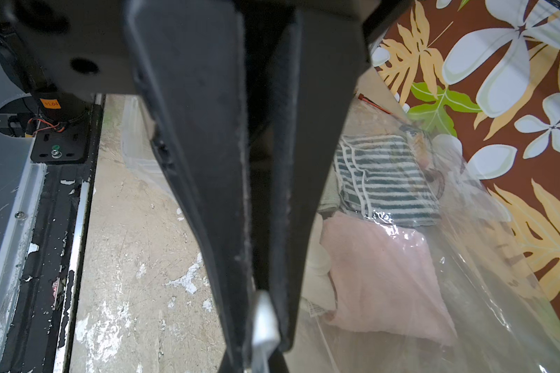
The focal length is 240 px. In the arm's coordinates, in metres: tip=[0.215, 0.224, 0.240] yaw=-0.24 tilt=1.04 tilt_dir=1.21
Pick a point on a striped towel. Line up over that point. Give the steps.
Striped towel: pixel (384, 179)
Spot straight below the gripper: (252, 341)
Offset right in the picture ≈ 0.283 m
Offset up in the picture ≈ 0.266 m
Picture right, in the arm's axes = (cos(yaw), sin(yaw)) = (cos(-0.24), sin(-0.24)) = (0.971, -0.238)
Picture up, in the arm's axes = (-sin(yaw), cos(yaw)) = (0.238, 0.971)
Move = offset right · picture right + offset up · picture up = 0.283 · (0.971, -0.238) + 0.266 · (0.238, 0.971) = (0.338, 0.191) m
Goal = tip + move = (0.215, 0.224) + (0.338, 0.191) = (0.553, 0.415) m
Distance to move = √(0.338² + 0.191²) = 0.388 m
Lined up already (within 0.02 m)? 0.388 ≥ 0.02, so no
